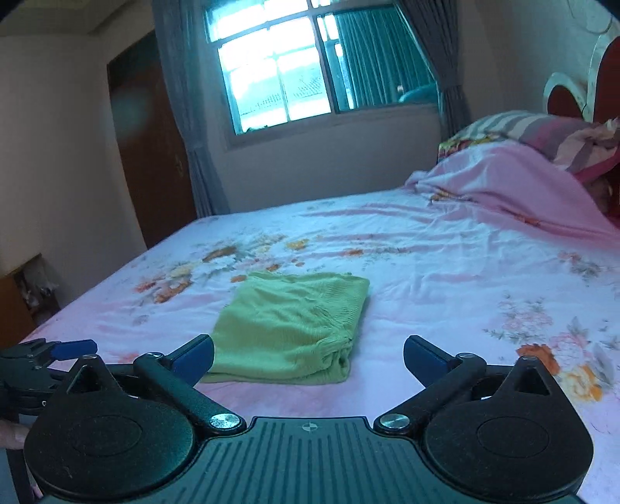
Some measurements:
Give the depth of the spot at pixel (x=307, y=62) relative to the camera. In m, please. 1.751 meters.
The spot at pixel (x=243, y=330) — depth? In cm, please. 41.6 centimeters.
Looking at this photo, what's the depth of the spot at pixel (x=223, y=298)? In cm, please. 57.6 centimeters.
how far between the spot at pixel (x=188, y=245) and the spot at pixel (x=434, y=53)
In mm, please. 1825 millimeters.
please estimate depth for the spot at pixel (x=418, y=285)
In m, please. 0.464 meters.
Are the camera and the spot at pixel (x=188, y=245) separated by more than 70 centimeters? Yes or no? Yes.
